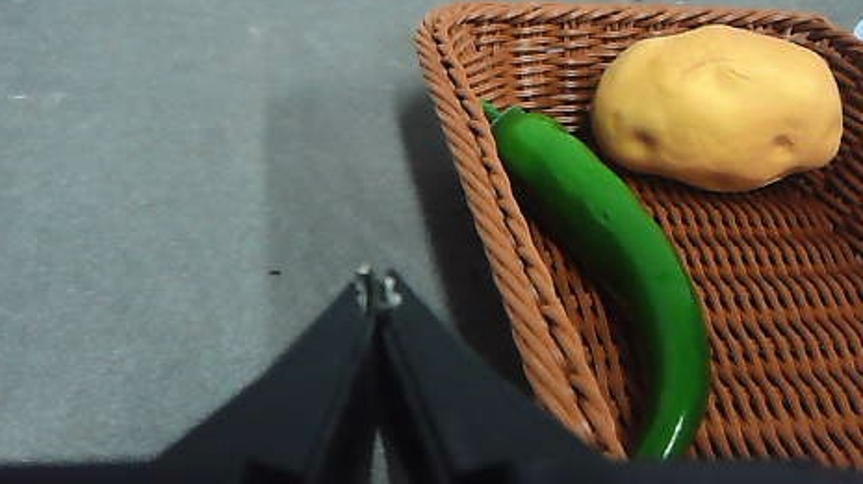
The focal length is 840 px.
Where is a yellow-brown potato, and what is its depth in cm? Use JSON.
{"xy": [711, 108], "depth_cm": 31.1}
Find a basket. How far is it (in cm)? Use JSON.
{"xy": [823, 271], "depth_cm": 31.2}
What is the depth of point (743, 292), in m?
0.298
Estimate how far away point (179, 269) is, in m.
0.300
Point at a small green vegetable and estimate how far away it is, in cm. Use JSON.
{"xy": [579, 197], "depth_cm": 29.3}
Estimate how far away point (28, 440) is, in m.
0.239
